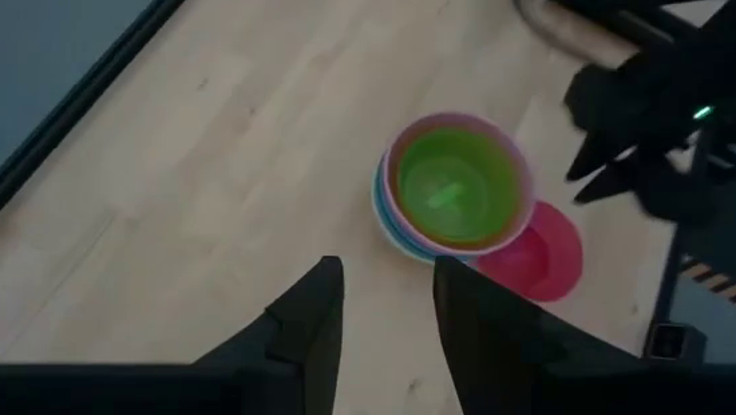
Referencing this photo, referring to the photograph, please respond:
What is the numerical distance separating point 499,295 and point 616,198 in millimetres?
595

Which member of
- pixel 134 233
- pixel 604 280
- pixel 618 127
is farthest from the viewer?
pixel 604 280

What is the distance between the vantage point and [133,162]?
0.480 meters

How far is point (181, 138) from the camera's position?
49.9cm

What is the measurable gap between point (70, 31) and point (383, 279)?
149.7cm

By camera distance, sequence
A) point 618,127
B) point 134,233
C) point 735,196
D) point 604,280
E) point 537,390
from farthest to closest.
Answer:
point 735,196
point 604,280
point 134,233
point 618,127
point 537,390

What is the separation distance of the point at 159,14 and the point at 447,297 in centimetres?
58.3

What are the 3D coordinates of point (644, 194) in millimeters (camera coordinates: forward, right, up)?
(353, 221, 10)

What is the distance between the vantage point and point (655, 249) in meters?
0.581

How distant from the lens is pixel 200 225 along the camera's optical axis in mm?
475

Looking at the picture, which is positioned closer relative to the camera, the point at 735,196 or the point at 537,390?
the point at 537,390

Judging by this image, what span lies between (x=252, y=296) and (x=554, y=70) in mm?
525

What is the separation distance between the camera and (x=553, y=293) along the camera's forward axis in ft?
1.644

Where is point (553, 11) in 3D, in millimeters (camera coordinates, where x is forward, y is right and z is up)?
(668, 285, 302)

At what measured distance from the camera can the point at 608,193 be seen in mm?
422

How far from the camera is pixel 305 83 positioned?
0.552 m

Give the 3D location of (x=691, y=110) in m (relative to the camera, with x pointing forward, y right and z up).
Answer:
(0.345, 0.253, 0.076)

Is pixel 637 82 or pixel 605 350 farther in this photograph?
pixel 637 82

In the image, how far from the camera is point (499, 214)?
17.80 inches

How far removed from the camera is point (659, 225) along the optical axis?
1.943 ft

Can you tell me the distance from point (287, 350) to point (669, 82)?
401mm

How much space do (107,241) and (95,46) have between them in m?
1.257

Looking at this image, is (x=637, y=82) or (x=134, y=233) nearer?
(x=637, y=82)
